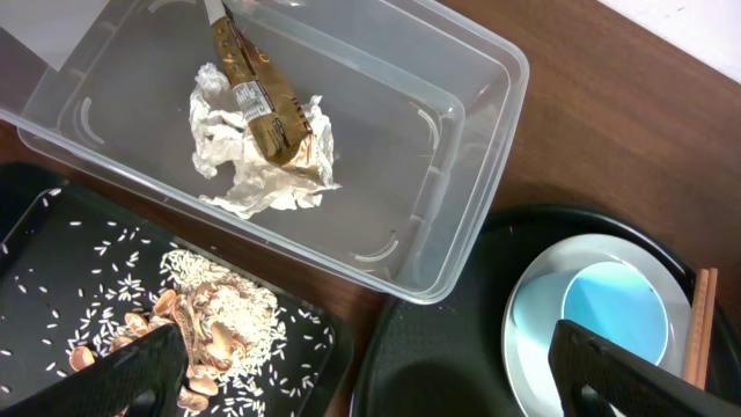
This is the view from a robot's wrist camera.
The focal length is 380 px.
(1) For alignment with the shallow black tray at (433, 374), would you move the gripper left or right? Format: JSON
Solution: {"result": "right"}
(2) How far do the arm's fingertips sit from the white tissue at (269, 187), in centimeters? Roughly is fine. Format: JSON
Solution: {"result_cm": 19}
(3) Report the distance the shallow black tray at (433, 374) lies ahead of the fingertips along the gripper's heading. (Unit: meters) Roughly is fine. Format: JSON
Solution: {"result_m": 0.15}
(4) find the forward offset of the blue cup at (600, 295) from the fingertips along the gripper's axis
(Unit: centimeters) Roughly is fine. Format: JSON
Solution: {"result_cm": 16}
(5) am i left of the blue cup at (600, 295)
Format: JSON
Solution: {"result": true}
